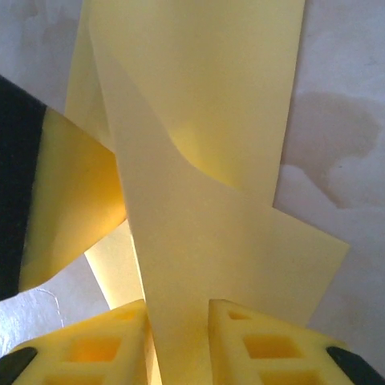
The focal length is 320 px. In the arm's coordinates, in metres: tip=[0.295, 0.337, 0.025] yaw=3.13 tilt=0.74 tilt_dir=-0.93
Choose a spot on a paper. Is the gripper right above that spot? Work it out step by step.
Paper: pixel (197, 240)
Spot straight below the gripper: (182, 315)
Error right in the picture ≈ 0.003 m
Error up in the picture ≈ 0.021 m
Picture right, in the arm's axes = (cos(yaw), sin(yaw)) = (cos(3.13), sin(3.13)) = (-1.000, 0.012)
Picture up, in the arm's axes = (-sin(yaw), cos(yaw)) = (-0.012, -1.000)
Move = error right × picture right + error up × picture up = 0.003 × (-1.000, 0.012) + 0.021 × (-0.012, -1.000) = (-0.003, -0.021) m
Target = tip + move = (0.295, 0.337) + (-0.003, -0.021) = (0.292, 0.316) m
Distance to move = √((-0.003)² + (-0.021)²) = 0.021 m
Lined up (within 0.02 m)? 0.021 ≥ 0.02, so no
